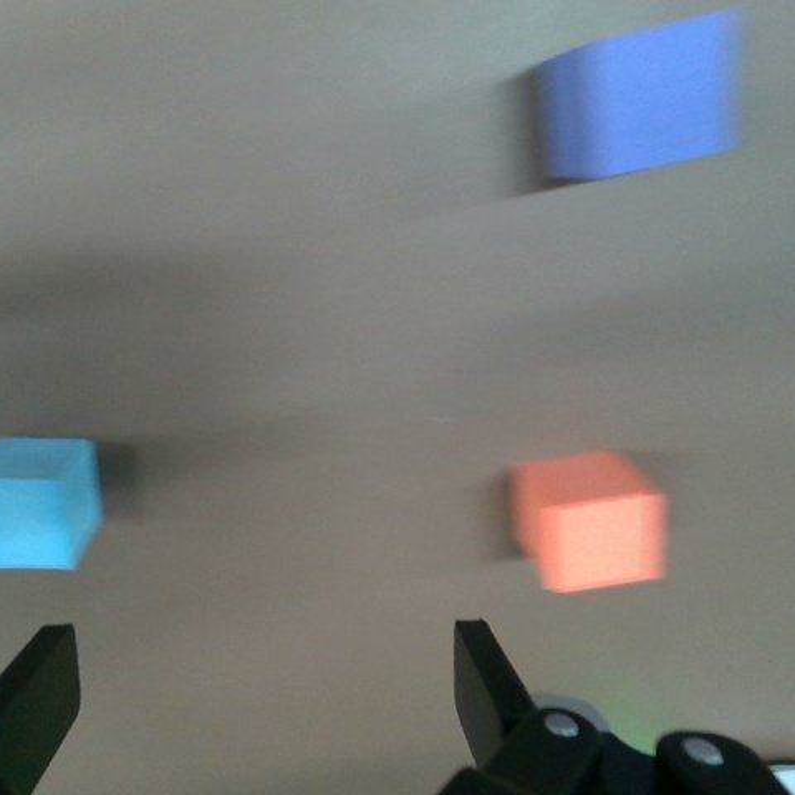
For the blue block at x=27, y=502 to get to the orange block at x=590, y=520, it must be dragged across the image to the right.
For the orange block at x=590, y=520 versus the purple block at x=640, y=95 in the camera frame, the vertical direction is down.
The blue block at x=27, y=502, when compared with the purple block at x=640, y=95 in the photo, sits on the left.
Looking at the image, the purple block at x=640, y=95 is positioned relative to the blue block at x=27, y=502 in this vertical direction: up.
